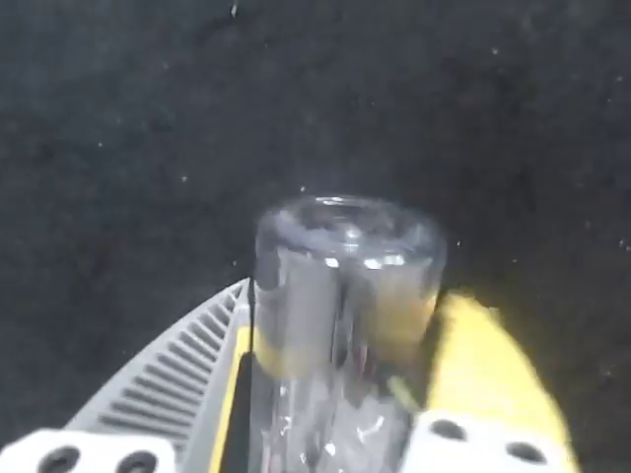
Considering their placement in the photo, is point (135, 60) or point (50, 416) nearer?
point (135, 60)

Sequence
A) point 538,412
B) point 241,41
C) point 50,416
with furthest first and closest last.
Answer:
1. point 50,416
2. point 241,41
3. point 538,412

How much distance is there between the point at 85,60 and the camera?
0.106 m

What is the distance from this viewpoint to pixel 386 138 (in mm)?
116

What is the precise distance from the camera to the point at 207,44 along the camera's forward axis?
10.7cm

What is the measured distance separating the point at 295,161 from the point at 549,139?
6.7cm

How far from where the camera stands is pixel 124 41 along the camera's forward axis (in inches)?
4.15

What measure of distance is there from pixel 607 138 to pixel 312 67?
81 mm

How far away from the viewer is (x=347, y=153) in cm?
11.7

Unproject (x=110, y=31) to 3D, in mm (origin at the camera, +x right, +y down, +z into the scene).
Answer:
(-45, -46, 104)

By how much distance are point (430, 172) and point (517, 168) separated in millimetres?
23

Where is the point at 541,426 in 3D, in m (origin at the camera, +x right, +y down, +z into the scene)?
(0.042, 0.035, 0.079)

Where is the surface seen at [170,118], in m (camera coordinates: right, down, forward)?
(-0.033, -0.028, 0.112)

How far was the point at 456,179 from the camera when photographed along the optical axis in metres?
0.121

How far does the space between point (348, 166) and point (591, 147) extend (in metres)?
0.065

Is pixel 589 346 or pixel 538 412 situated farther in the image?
pixel 589 346

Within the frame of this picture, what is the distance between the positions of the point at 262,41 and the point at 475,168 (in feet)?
0.210

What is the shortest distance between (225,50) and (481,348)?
0.299 ft

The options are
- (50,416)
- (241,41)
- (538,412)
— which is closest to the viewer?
(538,412)

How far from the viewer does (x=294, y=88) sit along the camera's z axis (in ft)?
0.364

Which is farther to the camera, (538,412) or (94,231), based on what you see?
(94,231)

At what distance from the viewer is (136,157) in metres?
0.115

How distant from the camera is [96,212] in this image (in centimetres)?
11.9
